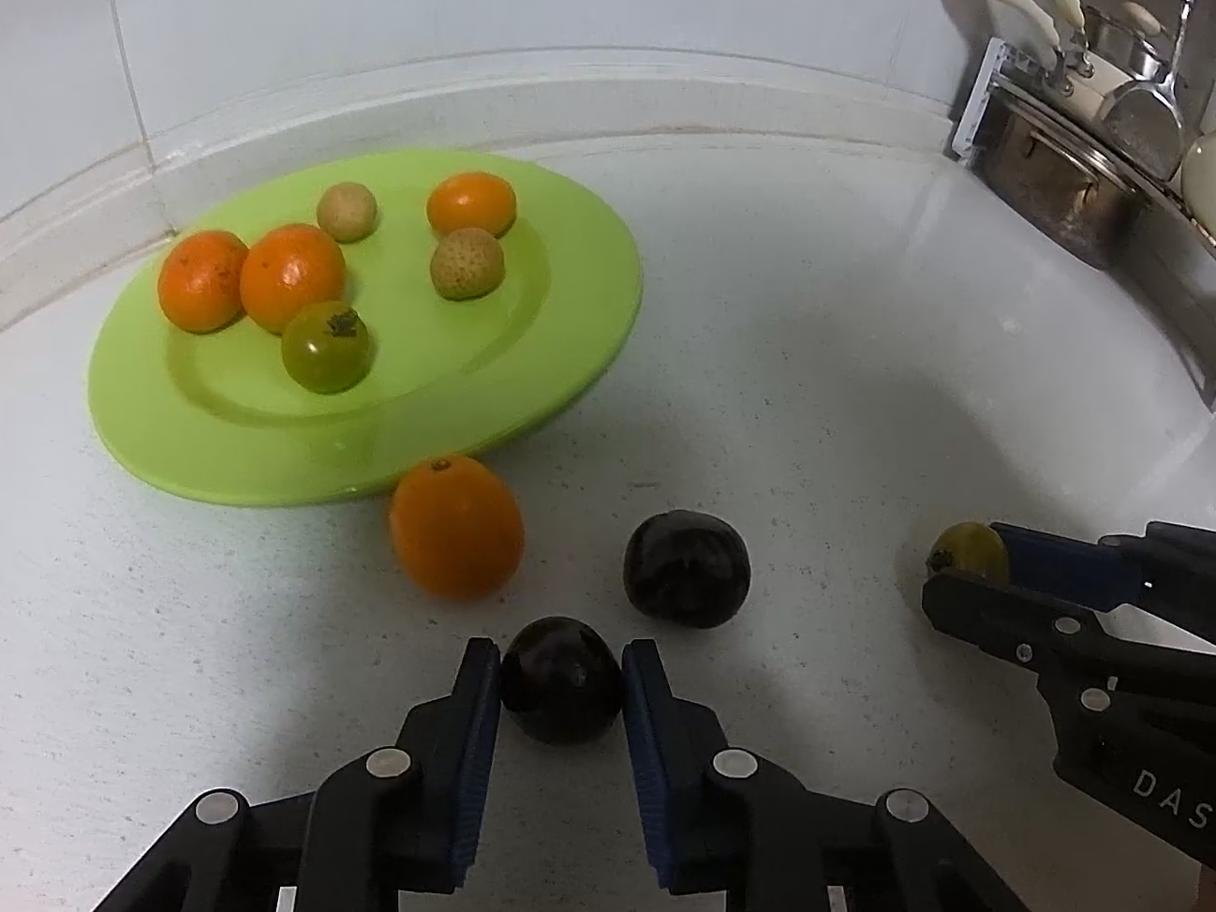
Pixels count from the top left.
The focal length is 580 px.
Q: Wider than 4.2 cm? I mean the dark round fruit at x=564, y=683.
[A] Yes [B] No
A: [B]
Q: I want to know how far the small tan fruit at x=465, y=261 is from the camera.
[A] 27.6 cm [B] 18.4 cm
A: [B]
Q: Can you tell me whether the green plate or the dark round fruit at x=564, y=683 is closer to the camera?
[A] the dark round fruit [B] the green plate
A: [A]
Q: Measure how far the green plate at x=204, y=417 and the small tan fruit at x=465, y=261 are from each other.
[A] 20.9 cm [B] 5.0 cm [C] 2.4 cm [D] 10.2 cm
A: [D]
